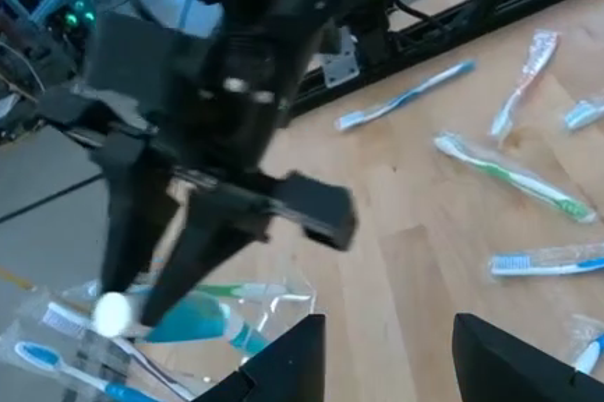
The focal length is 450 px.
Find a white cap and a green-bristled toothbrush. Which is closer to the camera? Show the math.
White cap: at (113, 314), depth ≈ 22.0 cm
Green-bristled toothbrush: at (483, 159), depth ≈ 45.9 cm
Comparison: 22.0 < 45.9
Answer: white cap
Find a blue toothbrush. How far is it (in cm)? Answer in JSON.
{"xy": [39, 355], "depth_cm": 27.8}
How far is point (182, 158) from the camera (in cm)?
22.8
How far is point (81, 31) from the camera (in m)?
4.045
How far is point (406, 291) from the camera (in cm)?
40.6
